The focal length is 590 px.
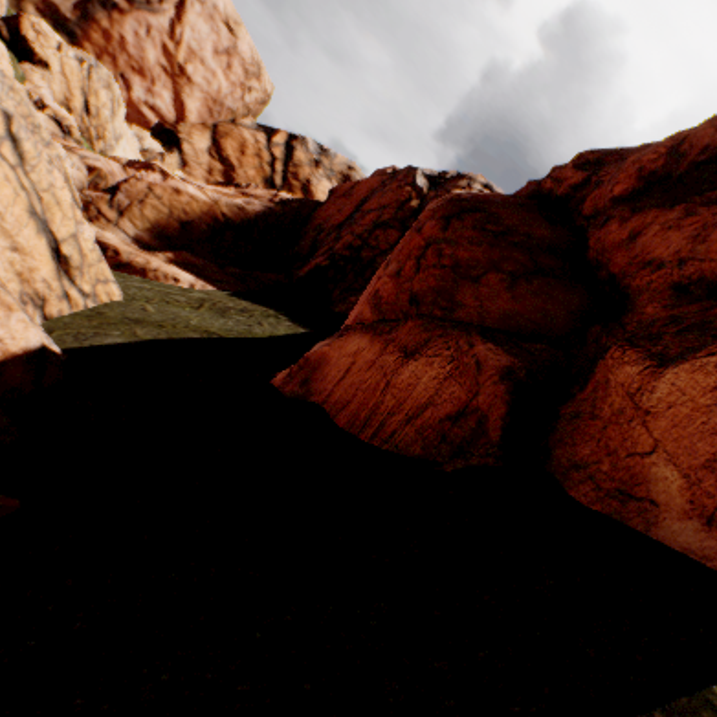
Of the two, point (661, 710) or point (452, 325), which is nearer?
point (661, 710)

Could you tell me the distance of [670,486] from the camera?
6588 millimetres

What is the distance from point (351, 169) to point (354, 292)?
4408cm

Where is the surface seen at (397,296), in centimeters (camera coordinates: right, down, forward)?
(95, -138, 1318)

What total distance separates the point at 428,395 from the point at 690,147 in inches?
254

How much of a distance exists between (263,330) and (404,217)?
45.4ft

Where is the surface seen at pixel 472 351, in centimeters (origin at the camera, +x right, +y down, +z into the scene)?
(211, -12, 1040)

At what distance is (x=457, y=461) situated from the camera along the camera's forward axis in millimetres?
9955

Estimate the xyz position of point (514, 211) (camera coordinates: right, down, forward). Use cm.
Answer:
(357, -327, 1294)

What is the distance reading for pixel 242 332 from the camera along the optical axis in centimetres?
2099

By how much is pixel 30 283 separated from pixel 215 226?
16.1 metres

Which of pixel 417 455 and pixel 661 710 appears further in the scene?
pixel 417 455

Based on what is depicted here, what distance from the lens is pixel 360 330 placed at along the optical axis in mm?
12528

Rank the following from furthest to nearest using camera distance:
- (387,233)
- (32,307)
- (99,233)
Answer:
(387,233)
(99,233)
(32,307)

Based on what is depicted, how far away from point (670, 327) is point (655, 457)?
2735 millimetres

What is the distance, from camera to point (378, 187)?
3528cm

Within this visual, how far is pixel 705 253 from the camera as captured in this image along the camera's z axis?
8721 mm

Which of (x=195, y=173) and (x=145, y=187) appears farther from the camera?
(x=195, y=173)

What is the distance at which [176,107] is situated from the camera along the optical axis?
58.0 m

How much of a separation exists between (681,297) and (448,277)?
15.5 feet

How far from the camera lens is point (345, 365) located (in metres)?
12.6

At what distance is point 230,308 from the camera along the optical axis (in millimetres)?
23953

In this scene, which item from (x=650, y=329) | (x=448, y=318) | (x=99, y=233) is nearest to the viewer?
(x=650, y=329)
